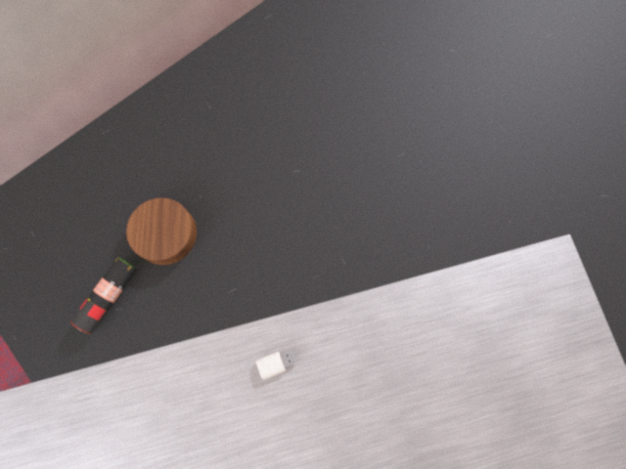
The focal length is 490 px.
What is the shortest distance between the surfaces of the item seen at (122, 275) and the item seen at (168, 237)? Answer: 1.2 centimeters
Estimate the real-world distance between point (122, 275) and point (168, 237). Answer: 5.3 centimeters
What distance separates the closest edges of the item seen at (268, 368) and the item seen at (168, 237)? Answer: 12.0 centimeters
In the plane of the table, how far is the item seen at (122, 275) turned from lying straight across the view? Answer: 58 deg
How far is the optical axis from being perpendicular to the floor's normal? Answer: 75 deg
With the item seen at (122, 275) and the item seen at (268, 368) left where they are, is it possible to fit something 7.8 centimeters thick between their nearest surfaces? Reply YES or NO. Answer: YES
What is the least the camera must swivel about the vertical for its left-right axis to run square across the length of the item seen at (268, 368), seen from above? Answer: 71 deg
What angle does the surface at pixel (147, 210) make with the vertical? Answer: 90 deg
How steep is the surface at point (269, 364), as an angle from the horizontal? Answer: 1 deg
